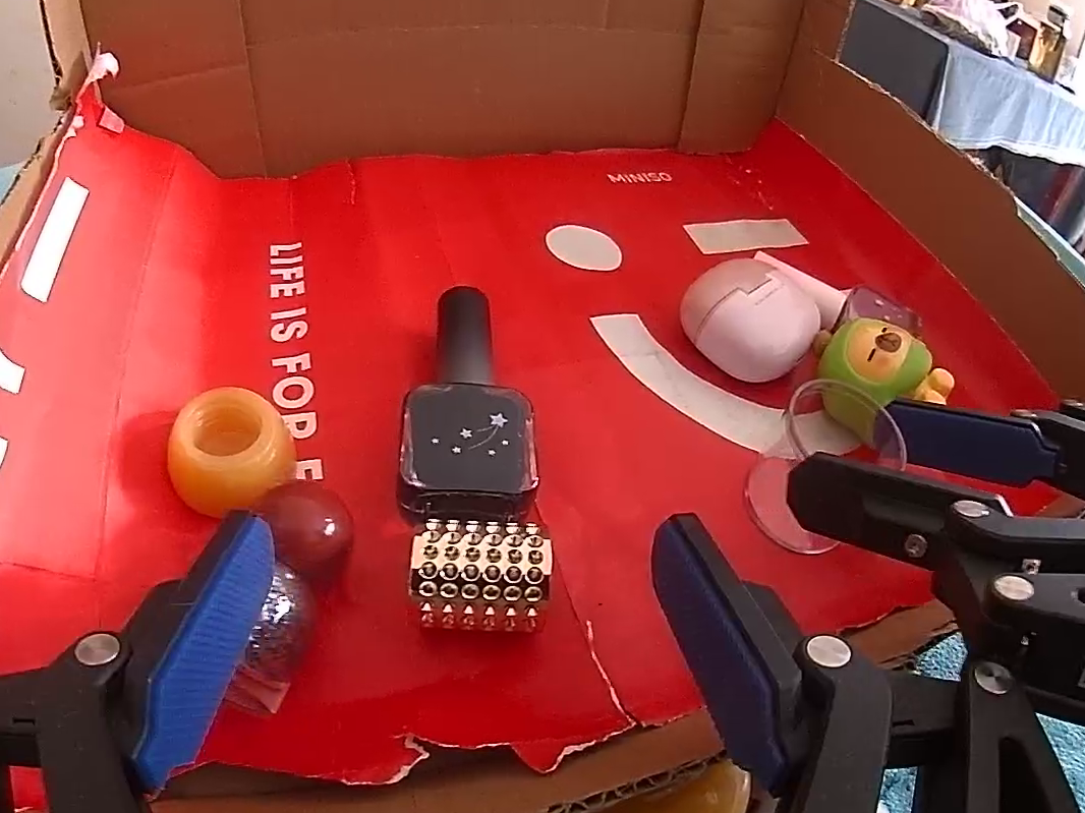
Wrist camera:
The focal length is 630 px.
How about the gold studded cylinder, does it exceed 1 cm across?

yes

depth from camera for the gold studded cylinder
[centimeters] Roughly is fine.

13

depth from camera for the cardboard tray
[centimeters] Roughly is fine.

23

